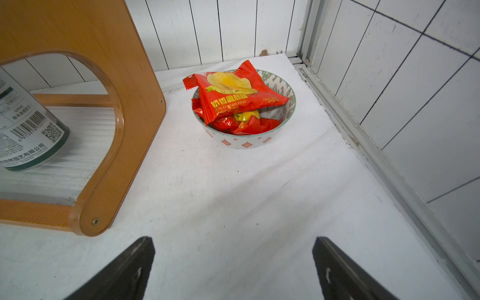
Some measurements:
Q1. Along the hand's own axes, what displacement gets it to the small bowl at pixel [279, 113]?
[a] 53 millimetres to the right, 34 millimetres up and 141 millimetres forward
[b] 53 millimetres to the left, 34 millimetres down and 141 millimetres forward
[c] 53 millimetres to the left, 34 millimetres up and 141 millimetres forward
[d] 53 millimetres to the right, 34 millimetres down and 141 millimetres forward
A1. [a]

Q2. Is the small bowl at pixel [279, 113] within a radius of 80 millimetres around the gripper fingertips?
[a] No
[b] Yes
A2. [a]

